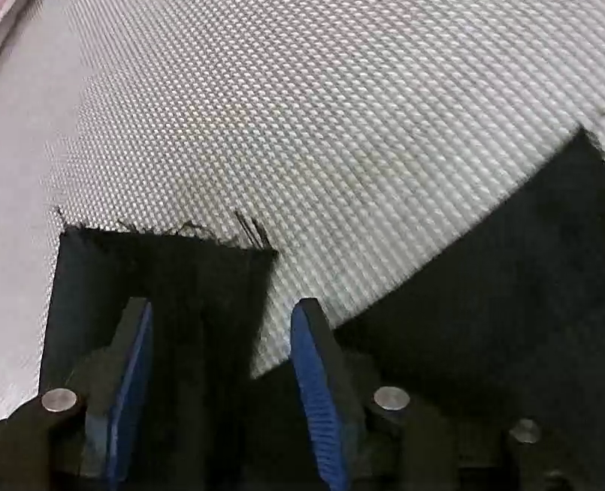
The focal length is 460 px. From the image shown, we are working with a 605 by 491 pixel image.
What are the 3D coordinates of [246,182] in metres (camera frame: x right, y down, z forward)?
(-0.016, -0.019, 0.135)

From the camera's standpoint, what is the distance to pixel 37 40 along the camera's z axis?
0.24m

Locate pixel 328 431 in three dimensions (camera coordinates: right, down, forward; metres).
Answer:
(0.006, 0.034, 0.082)

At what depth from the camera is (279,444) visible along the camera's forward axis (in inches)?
4.65

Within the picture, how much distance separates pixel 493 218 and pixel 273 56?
0.270 feet

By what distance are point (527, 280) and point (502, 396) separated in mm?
25

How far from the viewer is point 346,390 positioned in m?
0.09

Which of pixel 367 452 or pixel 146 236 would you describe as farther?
pixel 146 236

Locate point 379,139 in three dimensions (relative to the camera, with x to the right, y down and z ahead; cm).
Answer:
(2.0, -2.6, 11.4)

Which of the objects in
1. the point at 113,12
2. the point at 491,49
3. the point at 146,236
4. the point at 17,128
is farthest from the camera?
the point at 17,128

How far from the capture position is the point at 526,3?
0.307 feet

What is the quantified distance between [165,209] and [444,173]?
9.4cm

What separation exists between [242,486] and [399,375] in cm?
5.7

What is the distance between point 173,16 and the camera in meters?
0.17

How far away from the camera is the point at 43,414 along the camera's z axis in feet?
0.23

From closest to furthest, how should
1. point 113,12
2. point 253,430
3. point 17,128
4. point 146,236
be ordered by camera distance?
point 253,430 < point 146,236 < point 113,12 < point 17,128

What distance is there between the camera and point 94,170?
18.1cm

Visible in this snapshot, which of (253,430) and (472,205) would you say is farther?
(253,430)

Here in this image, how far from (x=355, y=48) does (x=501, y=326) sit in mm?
81

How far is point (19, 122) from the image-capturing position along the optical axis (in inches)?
9.26

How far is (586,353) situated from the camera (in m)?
0.08

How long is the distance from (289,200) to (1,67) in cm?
28.4

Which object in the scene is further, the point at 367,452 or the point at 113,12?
the point at 113,12
